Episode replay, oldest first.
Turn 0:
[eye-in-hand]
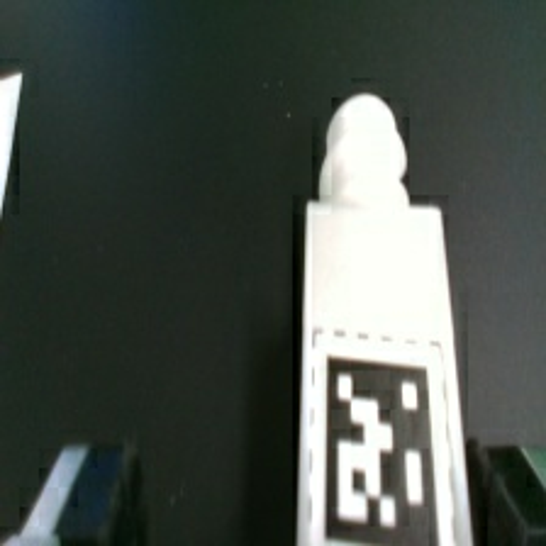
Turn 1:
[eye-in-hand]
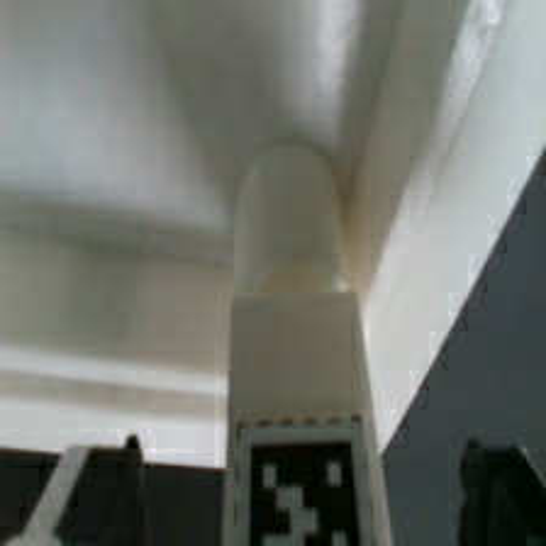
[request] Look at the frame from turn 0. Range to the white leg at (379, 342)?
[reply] 7.8 cm.
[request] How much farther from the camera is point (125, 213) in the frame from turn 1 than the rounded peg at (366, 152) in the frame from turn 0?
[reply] 2.7 cm.
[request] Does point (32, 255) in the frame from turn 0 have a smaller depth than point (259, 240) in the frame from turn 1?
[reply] No.
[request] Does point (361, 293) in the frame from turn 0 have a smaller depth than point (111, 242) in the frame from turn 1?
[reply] Yes.
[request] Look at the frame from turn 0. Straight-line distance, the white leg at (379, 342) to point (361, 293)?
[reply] 0.7 cm.
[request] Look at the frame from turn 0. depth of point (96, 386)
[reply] 11.2 cm.
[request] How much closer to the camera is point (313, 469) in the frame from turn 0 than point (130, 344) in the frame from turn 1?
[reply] 4.9 cm.
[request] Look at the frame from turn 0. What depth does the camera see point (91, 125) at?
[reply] 14.4 cm.
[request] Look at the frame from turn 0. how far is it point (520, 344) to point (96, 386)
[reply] 12.1 cm.
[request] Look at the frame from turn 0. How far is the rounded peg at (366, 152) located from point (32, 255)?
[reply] 10.8 cm.
